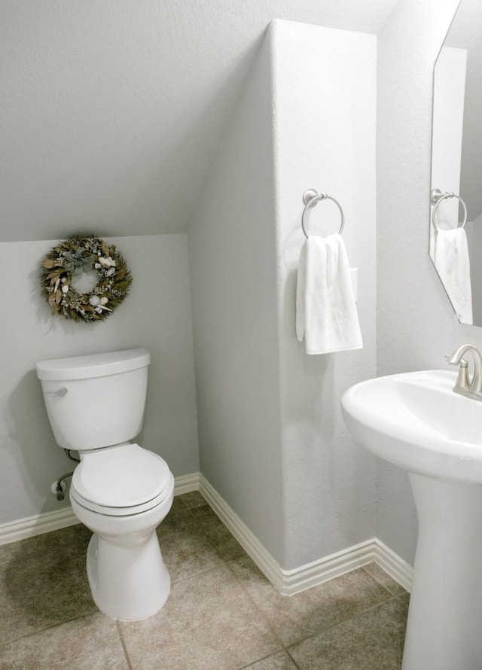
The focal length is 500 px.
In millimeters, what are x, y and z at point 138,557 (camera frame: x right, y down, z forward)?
(-358, 774, 1749)

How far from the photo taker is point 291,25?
1.48m

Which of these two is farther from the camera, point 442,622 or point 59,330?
point 59,330

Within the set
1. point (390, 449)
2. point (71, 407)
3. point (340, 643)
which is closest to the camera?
point (390, 449)

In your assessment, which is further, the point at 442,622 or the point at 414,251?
the point at 414,251

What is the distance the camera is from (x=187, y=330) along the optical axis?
2.44m

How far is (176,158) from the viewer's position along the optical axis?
6.14 ft

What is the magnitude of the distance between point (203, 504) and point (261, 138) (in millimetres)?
1696

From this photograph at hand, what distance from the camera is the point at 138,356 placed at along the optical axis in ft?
7.01

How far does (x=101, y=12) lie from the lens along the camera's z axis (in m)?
1.33

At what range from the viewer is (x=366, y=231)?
5.62 feet

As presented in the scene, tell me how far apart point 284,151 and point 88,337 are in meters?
1.22

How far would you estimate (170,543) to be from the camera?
2135 millimetres

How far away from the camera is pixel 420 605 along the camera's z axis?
1.33 meters

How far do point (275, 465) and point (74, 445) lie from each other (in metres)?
0.86

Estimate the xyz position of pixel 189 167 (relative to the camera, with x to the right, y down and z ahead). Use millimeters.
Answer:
(-198, -644, 1932)

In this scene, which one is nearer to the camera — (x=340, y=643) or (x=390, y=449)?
(x=390, y=449)

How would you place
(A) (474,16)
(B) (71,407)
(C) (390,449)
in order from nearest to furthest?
(C) (390,449) < (A) (474,16) < (B) (71,407)

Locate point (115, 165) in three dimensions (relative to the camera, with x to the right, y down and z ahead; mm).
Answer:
(-459, -621, 1838)

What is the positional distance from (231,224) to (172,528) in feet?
4.45

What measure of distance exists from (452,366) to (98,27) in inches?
55.0

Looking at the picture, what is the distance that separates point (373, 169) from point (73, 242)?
1.23 m

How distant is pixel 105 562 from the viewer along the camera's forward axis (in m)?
1.77
